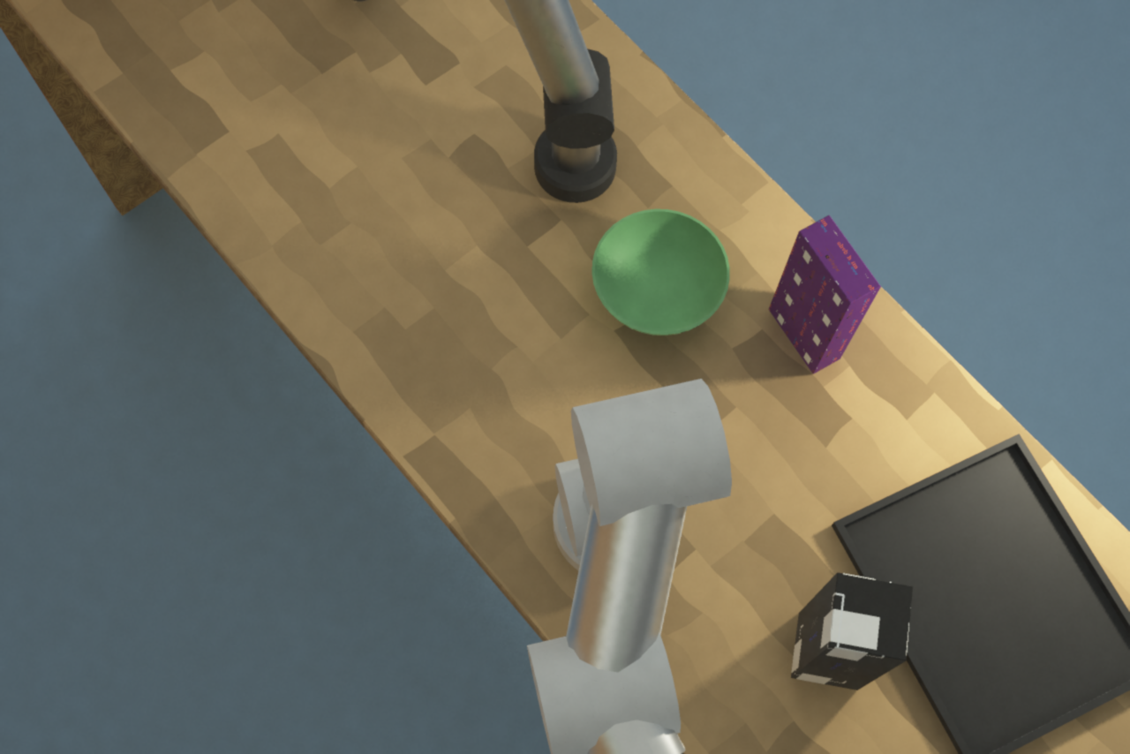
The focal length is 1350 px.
How big is the depth gap between point 1076,617 and the box at 852,631? Tell me briefly.
Relative to the box at 852,631, point 1076,617 is further back by 0.20 m.
Say which is nearer to the lens: point 1005,660 or point 898,235. Tell me briefly.
Point 1005,660 and point 898,235 differ in depth, and the closer of them is point 1005,660.
Check the photo: how much farther is point 936,293 than point 682,311? Tell me briefly.
The camera's distance to point 936,293 is greater than its distance to point 682,311 by 0.83 m.
How much further away from here is the bowl at 660,272 than point 863,624? Tell me briefly.
Subtracting the depth of point 863,624 from that of the bowl at 660,272 gives 0.32 m.
how far apart the bowl at 660,272 and point 682,311
Tell me briefly.
A string stretched from the bowl at 660,272 to point 682,311 would measure 0.05 m.
How far back from the lens is point 935,485? Tell me briefly.
The depth of point 935,485 is 1.41 m.
